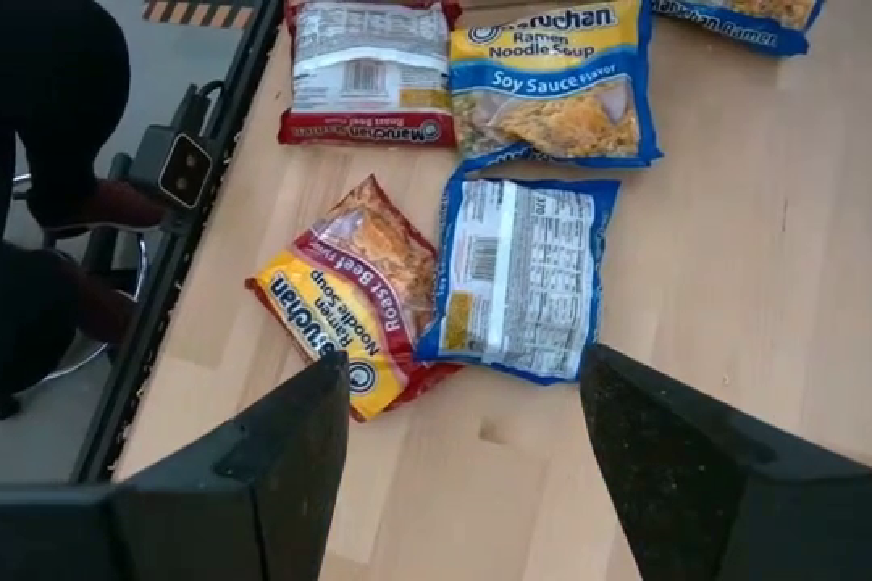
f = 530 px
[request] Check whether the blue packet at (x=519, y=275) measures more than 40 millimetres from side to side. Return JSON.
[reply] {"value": true}
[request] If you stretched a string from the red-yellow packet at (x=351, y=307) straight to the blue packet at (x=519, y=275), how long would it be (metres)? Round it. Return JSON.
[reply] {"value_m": 0.11}
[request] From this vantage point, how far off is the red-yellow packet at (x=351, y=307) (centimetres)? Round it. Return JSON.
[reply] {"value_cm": 33}
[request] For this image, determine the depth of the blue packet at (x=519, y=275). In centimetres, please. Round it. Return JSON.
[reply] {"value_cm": 32}
